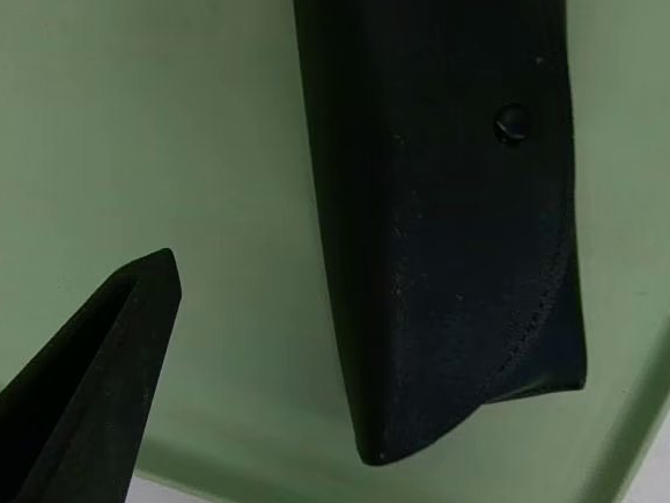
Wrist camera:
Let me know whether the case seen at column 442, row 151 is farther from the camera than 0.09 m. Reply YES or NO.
YES.
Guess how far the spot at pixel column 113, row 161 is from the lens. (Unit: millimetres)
230 mm.
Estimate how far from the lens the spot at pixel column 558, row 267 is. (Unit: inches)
7.7 in.
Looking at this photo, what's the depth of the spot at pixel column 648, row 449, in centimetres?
23.2 cm.
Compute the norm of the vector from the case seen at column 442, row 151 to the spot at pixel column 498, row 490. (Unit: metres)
0.120 m.
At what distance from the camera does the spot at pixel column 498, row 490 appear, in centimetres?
24.0 cm.
